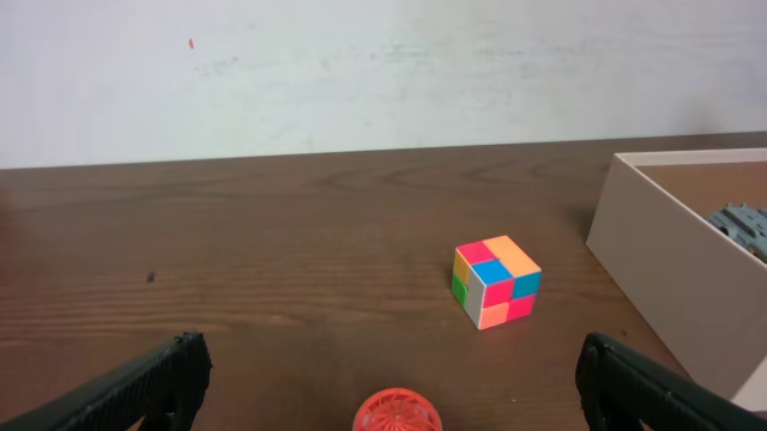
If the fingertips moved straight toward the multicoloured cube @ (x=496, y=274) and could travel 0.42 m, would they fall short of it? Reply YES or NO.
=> NO
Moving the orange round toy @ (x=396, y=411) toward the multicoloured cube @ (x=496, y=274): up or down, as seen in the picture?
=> up
